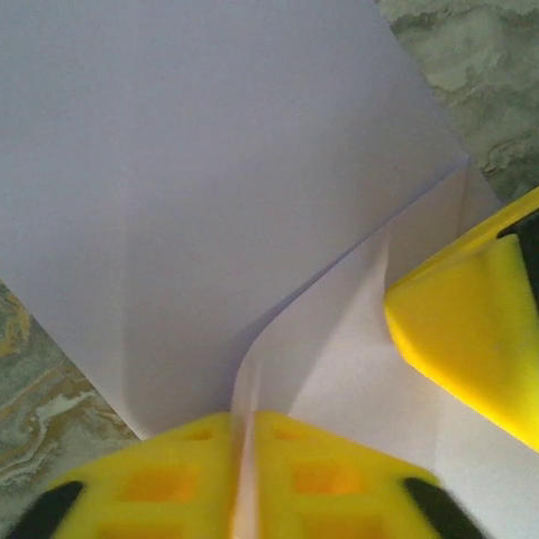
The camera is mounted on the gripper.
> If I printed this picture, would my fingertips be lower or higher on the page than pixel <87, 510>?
higher
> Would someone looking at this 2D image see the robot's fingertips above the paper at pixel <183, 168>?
no
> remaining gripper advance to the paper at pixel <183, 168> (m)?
about 0.022 meters
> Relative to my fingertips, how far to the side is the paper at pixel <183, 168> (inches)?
left by 0.5 inches
